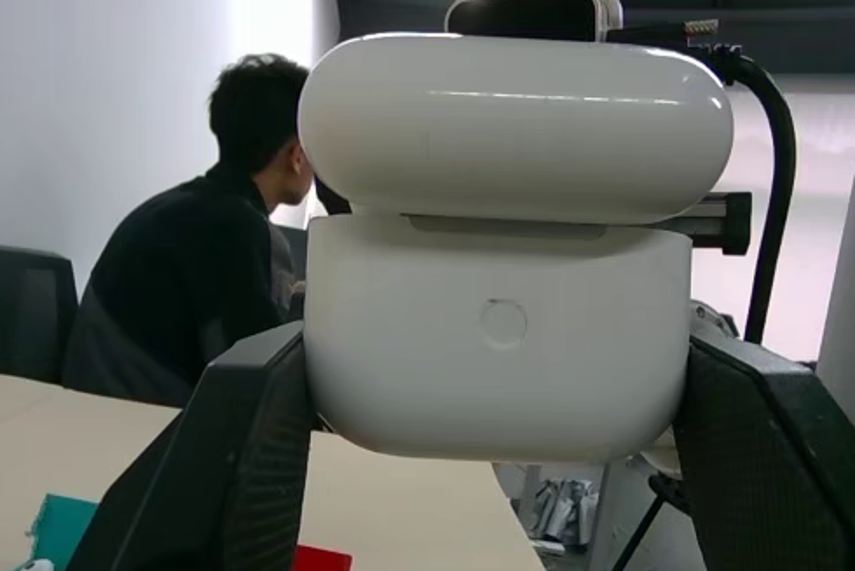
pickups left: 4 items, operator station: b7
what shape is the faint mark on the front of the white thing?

a small circle

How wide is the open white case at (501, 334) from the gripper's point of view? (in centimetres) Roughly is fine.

5

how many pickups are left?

4 items

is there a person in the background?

yes, on the left

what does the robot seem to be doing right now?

it's holding a white case up between its two black fingers.

